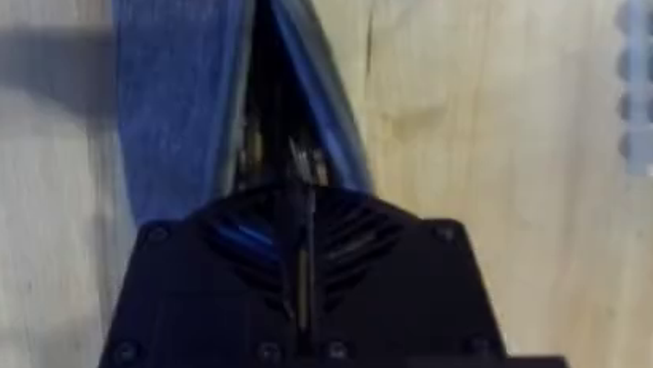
distance camera to the surface at (376, 101): 30 cm
camera range to the surface at (582, 255): 38 cm
the surface at (601, 303) observed depth: 40 cm
Euclidean distance the surface at (207, 231) to the surface at (376, 101): 16 cm
more distant: the surface at (207, 231) or the surface at (570, 86): The surface at (570, 86)
depth at the surface at (434, 153): 32 cm
the surface at (567, 109) distance from lens: 34 cm
